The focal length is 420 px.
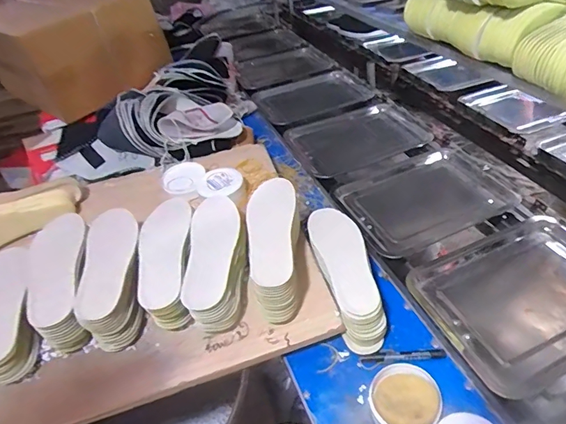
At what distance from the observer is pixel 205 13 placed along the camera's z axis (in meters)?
2.441

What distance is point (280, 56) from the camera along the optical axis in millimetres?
1827

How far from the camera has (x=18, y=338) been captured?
2.295 feet

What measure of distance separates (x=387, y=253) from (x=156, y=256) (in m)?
0.429

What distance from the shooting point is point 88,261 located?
73.2 cm

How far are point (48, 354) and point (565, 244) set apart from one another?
0.946 meters

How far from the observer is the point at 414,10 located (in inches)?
28.74

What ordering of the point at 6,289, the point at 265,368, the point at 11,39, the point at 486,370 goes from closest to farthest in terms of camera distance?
the point at 486,370
the point at 6,289
the point at 265,368
the point at 11,39

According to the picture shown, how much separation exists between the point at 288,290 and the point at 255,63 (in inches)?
53.41

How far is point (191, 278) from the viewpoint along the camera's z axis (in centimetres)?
69.5

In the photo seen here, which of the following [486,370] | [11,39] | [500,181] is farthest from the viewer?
[11,39]

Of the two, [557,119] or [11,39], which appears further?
[11,39]

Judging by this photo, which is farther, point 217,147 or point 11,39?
point 11,39

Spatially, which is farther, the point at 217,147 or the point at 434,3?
the point at 217,147

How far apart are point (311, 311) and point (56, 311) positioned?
407mm

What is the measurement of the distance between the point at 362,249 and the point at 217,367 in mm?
305

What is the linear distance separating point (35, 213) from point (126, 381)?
0.519 m

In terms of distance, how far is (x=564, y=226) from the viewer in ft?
2.577

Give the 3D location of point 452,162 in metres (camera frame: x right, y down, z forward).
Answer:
(0.419, -0.123, 1.012)

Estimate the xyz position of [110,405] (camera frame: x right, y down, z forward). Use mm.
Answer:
(-260, 294, 677)

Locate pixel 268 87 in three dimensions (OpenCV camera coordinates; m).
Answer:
(-0.050, -0.438, 1.484)

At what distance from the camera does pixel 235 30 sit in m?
2.193

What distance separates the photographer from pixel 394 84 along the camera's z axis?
4.728 ft
